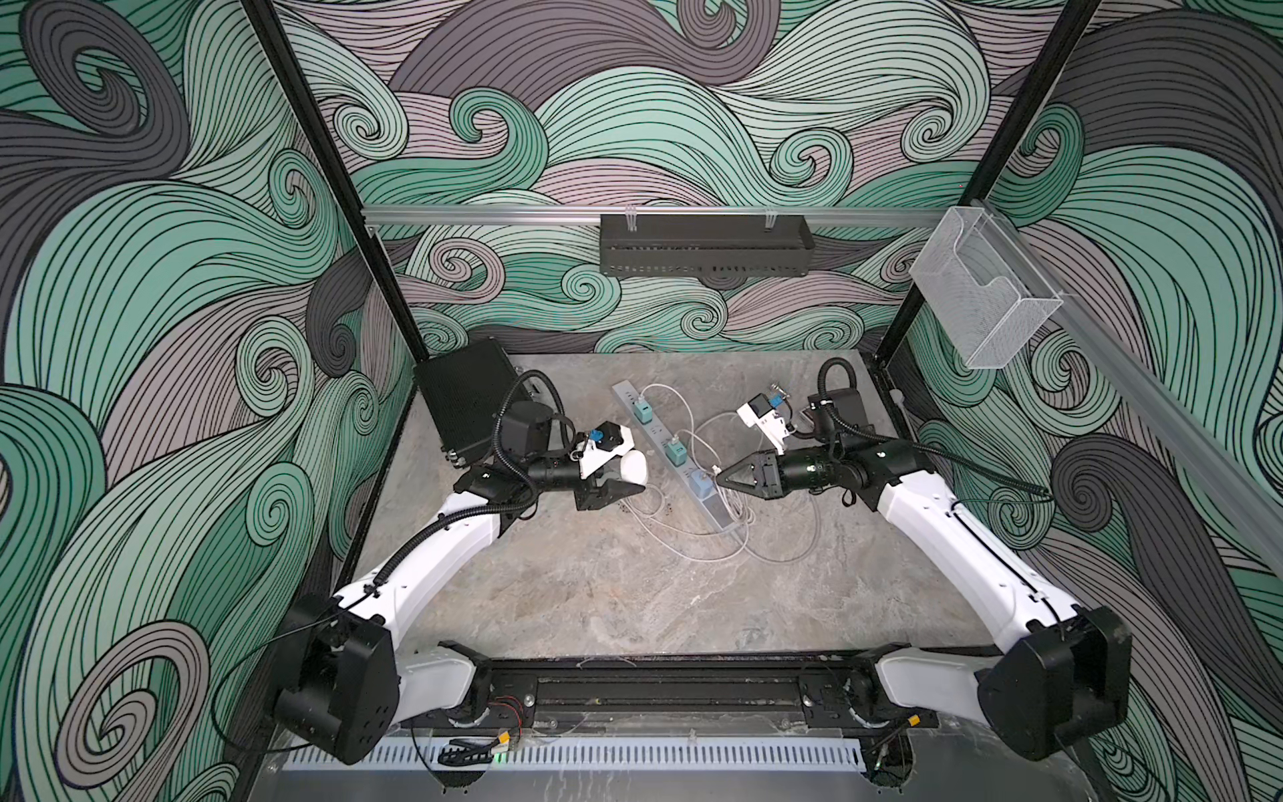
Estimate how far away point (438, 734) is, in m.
0.72
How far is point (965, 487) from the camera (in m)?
0.99
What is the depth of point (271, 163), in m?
0.76
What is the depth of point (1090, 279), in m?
0.72
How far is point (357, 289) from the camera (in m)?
1.00
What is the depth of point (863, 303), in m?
1.17
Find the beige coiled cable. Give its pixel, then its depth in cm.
(738, 559), 89.9 cm
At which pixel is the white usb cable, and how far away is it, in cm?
(748, 530), 93.0 cm
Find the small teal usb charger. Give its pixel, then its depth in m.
(644, 414), 1.035 m
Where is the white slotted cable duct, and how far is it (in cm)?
(494, 755), 70.8 cm
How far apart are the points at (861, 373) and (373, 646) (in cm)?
116.2
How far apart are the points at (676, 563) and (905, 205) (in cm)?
84.0
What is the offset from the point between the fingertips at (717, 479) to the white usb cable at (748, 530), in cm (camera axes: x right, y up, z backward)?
9.3, -13.0, -19.3
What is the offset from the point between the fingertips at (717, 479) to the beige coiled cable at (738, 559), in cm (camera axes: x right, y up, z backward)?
6.8, -17.7, -16.3
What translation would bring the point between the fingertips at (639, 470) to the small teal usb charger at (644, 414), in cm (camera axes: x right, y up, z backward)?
1.5, 7.8, -27.7
